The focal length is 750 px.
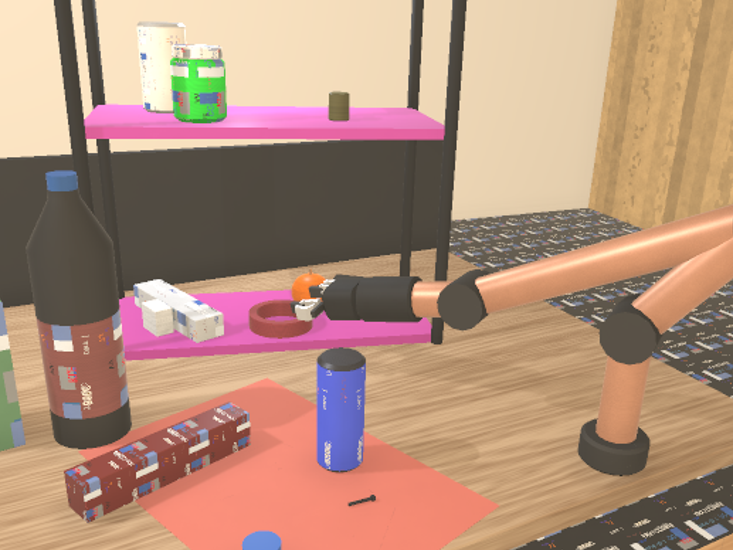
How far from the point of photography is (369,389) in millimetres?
1026

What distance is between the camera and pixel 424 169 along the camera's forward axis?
156.2 centimetres

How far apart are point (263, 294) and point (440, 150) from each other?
0.509 meters

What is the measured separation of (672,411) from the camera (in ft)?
3.234

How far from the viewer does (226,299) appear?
4.207ft

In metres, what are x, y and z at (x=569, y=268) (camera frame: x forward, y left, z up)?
(0.828, -0.225, 0.007)

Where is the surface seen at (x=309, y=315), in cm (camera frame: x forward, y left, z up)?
(100.0, 7.5, -5.4)

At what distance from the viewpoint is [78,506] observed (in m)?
0.753

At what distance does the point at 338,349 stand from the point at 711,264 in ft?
1.302

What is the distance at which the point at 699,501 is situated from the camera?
181.9 centimetres

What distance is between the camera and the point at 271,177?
1410mm

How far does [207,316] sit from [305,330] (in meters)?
0.148

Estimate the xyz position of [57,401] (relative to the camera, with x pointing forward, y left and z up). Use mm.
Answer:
(857, 349, -144)

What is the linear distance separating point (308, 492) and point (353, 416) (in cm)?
9.5

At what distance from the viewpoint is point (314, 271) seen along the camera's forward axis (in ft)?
4.839

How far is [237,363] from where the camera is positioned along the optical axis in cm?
109.0
